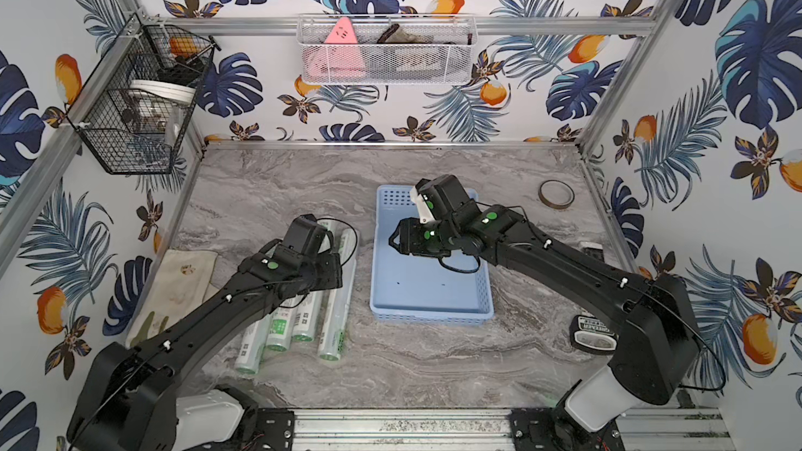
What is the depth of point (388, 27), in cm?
92.5
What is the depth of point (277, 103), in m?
1.168
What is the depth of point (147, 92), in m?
0.793
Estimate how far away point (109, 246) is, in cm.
86.1
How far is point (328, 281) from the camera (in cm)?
76.3
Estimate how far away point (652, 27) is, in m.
0.942
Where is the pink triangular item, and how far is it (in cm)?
(343, 31), 90.0 cm
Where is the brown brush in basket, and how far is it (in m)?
(393, 34), 0.923 m
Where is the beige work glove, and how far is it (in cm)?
(181, 276), 96.6 cm
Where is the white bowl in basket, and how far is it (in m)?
(175, 91), 0.816 m
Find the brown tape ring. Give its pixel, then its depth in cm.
(549, 203), 110.2 cm
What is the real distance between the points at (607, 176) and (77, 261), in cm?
132.1
